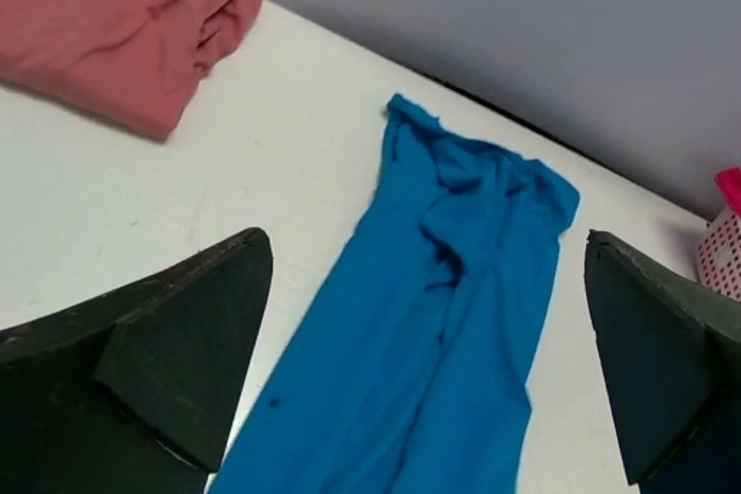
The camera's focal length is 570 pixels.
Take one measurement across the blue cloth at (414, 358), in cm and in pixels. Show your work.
Physical span ≈ 20.6 cm
Edges: (309, 310), (529, 412)
Span in pixels = √((529 − 309)² + (412 − 310)²) = 242 px
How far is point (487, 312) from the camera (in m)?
0.52
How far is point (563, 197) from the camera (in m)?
0.63
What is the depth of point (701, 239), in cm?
72.9
